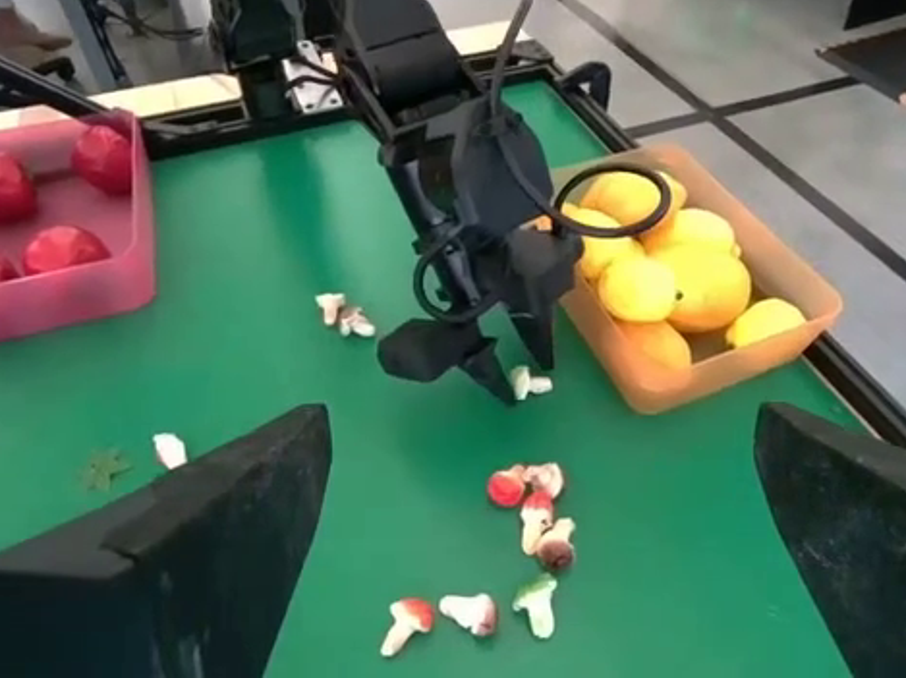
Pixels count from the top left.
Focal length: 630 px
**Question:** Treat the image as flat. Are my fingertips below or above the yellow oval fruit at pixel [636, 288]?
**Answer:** Below

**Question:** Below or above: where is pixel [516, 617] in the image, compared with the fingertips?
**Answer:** Below

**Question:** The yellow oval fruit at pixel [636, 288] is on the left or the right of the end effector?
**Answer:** Right

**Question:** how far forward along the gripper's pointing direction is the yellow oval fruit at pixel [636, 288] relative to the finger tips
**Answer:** Approximately 36.5 cm

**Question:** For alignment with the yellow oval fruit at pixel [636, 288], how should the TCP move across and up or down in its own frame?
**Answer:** 10.2 cm right; 8.4 cm down

